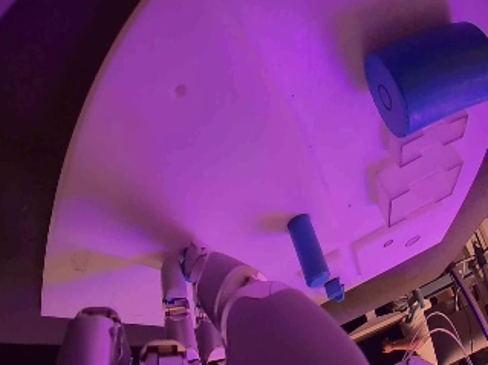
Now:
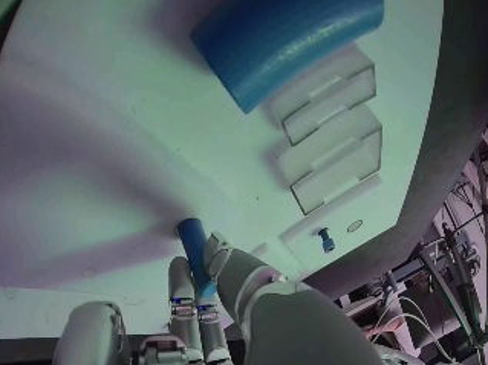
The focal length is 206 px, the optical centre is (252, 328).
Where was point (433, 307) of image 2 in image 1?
[464, 324]
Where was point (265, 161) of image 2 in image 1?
[365, 173]
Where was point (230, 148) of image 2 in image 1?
[349, 157]
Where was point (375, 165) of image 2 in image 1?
[449, 192]
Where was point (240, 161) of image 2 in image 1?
[352, 169]
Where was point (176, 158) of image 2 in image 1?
[308, 152]
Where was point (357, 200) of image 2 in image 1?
[421, 218]
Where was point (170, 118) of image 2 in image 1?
[318, 114]
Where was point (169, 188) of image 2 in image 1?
[290, 180]
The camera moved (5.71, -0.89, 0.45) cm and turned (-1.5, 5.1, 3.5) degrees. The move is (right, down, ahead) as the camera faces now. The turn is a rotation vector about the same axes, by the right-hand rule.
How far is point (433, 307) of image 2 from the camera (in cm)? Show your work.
In image 1: (464, 324)
Lens distortion: too large to triangulate
Depth by eye ≈ 110.2 cm
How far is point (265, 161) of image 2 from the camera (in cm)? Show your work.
In image 1: (365, 173)
Lens distortion: too large to triangulate
Depth by eye ≈ 11.5 cm
